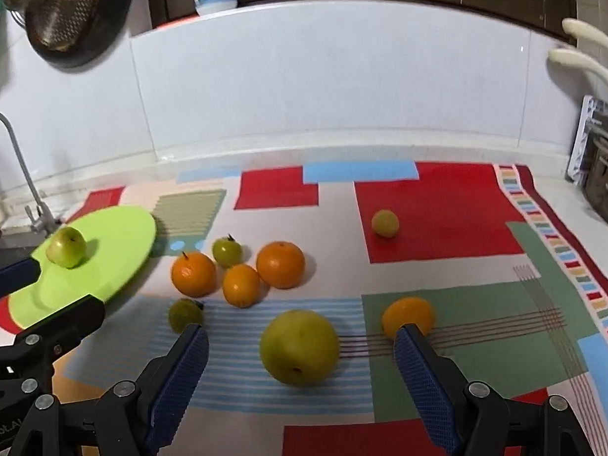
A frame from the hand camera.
<question>need width of the big yellow-green fruit @ x=300, y=347</question>
<answer>4.9 cm</answer>
<question>Depth to the big yellow-green fruit @ x=300, y=347, please.</question>
<answer>16.8 cm</answer>
